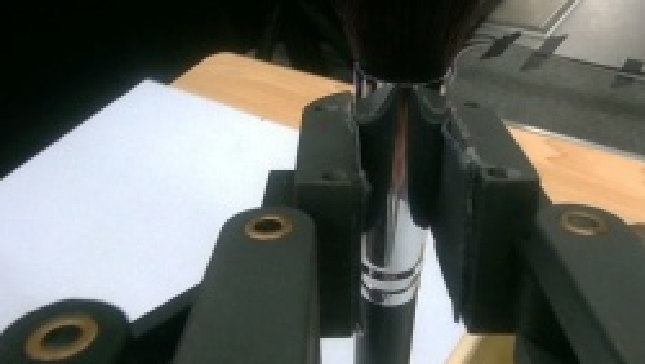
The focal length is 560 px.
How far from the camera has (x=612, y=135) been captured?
4.523 ft

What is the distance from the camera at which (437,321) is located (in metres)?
0.351

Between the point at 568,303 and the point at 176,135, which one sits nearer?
the point at 568,303

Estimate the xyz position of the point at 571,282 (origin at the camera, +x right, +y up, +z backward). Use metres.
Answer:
(0.028, -0.011, -0.063)

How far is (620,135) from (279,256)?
151.4cm

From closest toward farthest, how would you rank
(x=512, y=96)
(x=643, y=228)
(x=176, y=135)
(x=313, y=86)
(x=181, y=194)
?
(x=643, y=228)
(x=181, y=194)
(x=176, y=135)
(x=313, y=86)
(x=512, y=96)

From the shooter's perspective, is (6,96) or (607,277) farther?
(6,96)

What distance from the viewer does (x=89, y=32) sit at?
1.061 metres

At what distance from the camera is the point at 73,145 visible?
593mm

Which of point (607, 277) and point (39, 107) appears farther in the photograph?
point (39, 107)

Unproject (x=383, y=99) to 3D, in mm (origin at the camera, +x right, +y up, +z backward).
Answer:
(10, 13, -88)

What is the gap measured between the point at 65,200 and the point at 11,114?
558mm

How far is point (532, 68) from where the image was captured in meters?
1.651

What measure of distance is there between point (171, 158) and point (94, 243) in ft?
0.349

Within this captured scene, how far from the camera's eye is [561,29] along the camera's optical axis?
1751 millimetres

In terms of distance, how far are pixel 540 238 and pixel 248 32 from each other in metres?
1.481

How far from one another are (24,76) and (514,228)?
1.072 meters

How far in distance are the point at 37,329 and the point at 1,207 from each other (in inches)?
21.75

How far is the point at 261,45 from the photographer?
1531mm

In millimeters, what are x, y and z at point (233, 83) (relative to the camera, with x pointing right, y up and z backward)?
(-102, 115, -655)

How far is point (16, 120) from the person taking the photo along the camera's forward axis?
0.992m

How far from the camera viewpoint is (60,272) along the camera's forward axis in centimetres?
46.4

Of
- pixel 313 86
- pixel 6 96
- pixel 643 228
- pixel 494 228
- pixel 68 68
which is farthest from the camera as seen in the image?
pixel 68 68
